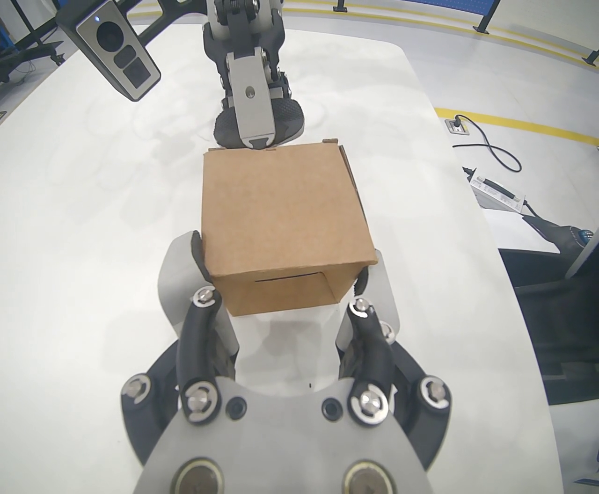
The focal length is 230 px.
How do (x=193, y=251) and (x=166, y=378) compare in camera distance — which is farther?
(x=193, y=251)

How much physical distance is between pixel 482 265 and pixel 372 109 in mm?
240

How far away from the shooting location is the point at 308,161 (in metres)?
0.13

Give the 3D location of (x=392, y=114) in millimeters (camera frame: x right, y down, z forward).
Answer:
(145, -186, 297)

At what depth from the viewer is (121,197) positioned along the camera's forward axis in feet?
0.69

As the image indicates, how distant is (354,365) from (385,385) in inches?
0.54

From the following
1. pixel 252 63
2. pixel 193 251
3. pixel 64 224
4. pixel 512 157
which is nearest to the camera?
pixel 193 251

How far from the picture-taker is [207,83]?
30.6 centimetres

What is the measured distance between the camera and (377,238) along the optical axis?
0.20m

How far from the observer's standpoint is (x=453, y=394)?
14.7 cm

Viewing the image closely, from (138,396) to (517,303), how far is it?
0.889ft

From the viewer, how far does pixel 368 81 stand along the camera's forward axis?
0.33m

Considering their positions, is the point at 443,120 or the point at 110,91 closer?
the point at 110,91

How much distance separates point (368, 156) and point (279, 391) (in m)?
0.25

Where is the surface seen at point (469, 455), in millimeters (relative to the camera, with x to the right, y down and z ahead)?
(118, 132, 129)

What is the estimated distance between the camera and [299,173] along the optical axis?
128mm

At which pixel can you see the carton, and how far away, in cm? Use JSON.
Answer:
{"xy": [281, 210], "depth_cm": 11.8}

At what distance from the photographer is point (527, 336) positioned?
0.17 m
